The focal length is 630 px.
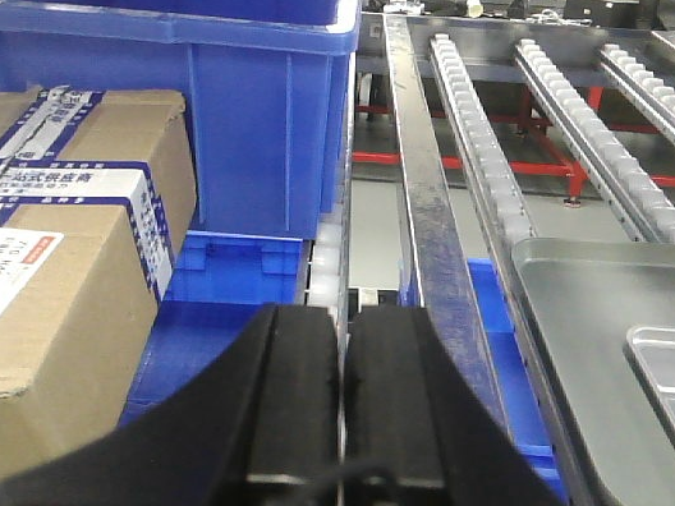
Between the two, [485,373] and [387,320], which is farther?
[485,373]

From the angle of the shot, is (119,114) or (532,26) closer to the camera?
(119,114)

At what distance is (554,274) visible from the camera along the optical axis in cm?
49.0

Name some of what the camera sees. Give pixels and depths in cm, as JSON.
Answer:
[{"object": "taped cardboard box", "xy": [40, 304], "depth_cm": 27.1}]

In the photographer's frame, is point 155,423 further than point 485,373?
No

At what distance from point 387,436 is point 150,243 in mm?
316

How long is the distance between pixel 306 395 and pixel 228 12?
2.614 feet

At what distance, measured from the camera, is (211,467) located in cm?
6.7

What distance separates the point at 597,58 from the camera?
1.045m

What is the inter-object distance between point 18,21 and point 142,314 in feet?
0.658

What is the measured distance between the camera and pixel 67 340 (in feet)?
0.886

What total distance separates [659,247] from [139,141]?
39.6 centimetres

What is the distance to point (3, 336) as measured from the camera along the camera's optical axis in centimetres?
25.7

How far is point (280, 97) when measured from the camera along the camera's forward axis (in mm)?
421

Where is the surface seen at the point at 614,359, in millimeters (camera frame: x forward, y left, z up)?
(407, -173, -66)

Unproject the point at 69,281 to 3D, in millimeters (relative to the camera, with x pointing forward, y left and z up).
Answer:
(283, 118, -13)

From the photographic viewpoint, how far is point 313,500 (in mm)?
75

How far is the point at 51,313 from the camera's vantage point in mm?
268
